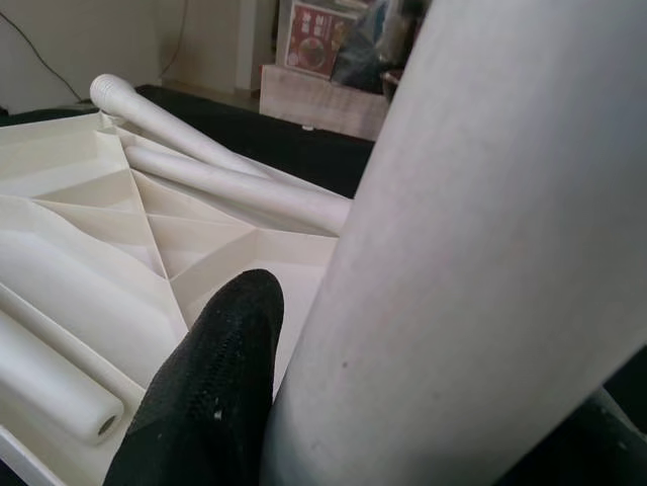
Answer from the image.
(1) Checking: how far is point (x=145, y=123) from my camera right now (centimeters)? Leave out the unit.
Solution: 44
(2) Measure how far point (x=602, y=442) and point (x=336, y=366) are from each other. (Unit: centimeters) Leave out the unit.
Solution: 4
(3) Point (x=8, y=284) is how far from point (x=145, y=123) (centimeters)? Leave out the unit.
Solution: 25
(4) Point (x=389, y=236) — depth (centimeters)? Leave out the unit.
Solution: 5
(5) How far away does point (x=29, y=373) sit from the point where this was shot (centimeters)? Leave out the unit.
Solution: 18
